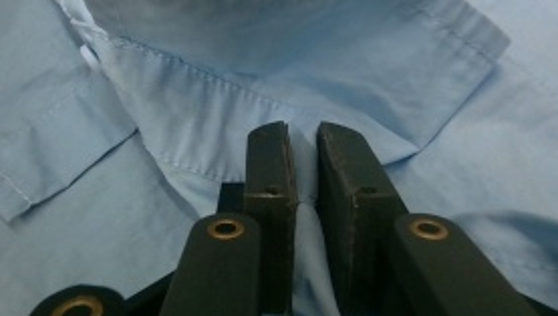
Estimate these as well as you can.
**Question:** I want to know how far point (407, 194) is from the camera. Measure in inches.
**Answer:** 4.0

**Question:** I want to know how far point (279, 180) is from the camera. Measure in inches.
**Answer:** 3.1

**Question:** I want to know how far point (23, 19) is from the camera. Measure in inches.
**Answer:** 5.2

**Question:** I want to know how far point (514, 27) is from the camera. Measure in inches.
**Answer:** 5.1

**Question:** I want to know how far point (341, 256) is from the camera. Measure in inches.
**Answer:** 3.0

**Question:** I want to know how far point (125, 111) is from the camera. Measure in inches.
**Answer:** 4.5

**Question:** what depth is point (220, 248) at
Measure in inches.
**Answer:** 2.5

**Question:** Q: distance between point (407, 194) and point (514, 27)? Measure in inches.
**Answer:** 2.6

